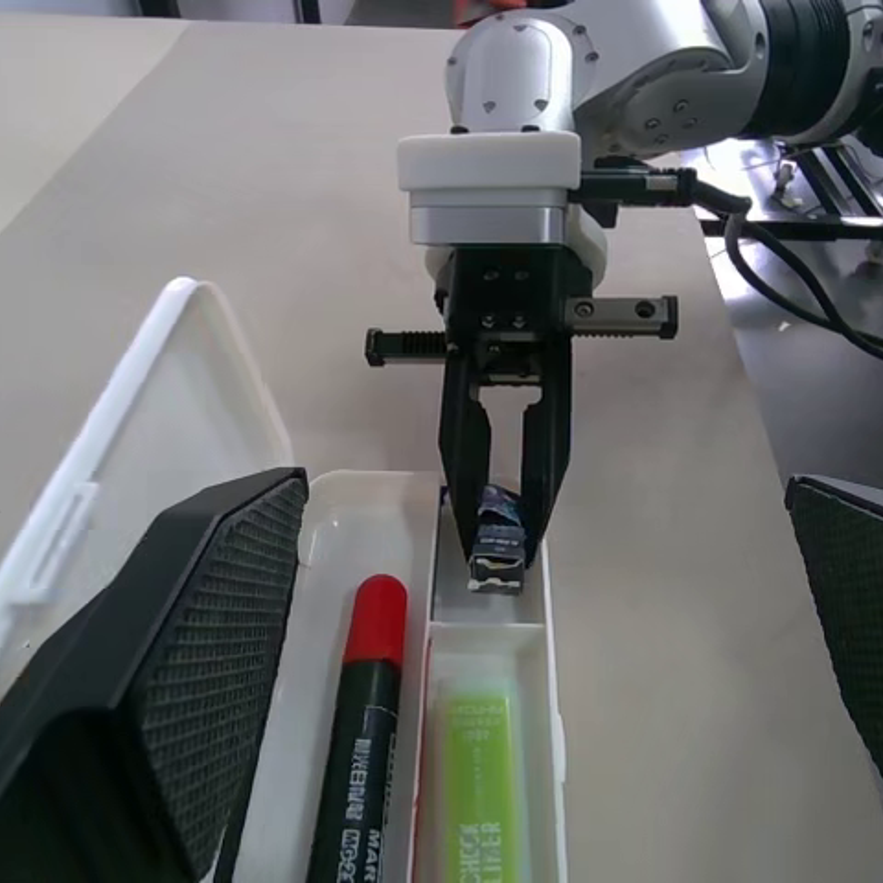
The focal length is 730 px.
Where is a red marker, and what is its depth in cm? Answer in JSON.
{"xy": [355, 791], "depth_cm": 18.3}
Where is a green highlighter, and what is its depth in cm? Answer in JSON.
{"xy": [477, 758], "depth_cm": 18.7}
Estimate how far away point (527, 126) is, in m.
0.220
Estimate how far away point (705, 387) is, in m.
0.298
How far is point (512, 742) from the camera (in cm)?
19.2
